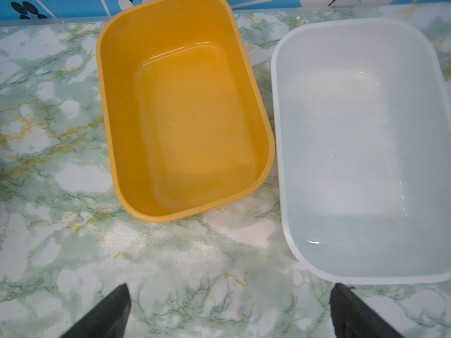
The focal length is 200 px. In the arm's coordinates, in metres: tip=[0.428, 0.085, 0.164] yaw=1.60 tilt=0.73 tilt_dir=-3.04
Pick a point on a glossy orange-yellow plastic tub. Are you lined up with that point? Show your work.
Glossy orange-yellow plastic tub: at (191, 139)
Where the gripper would land if it went straight down: (233, 260)
Error right in the picture ~ -0.053 m
Error up in the picture ~ 0.141 m
Picture right, in the arm's axes = (cos(yaw), sin(yaw)) = (cos(1.60), sin(1.60)) = (-0.029, 1.000)
Picture up, in the arm's axes = (-sin(yaw), cos(yaw)) = (-1.000, -0.029)
Move = error right * picture right + error up * picture up = -0.053 * (-0.029, 1.000) + 0.141 * (-1.000, -0.029) = (-0.139, -0.057) m
Goal = tip + move = (0.428, 0.085) + (-0.139, -0.057) = (0.289, 0.028) m
Length of the move = sqrt((-0.139)**2 + (-0.057)**2) = 0.150 m
Lined up (within 0.02 m)? 0.150 >= 0.02, so no
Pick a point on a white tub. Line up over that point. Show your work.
White tub: at (381, 215)
Where the gripper would land if it went straight down: (233, 260)
Error right in the picture ~ 0.170 m
Error up in the picture ~ 0.045 m
Picture right, in the arm's axes = (cos(yaw), sin(yaw)) = (cos(1.60), sin(1.60)) = (-0.029, 1.000)
Picture up, in the arm's axes = (-sin(yaw), cos(yaw)) = (-1.000, -0.029)
Move = error right * picture right + error up * picture up = 0.170 * (-0.029, 1.000) + 0.045 * (-1.000, -0.029) = (-0.050, 0.169) m
Goal = tip + move = (0.428, 0.085) + (-0.050, 0.169) = (0.378, 0.254) m
Length of the move = sqrt((-0.050)**2 + 0.169**2) = 0.176 m
Lined up already (within 0.02 m)? 0.176 >= 0.02, so no
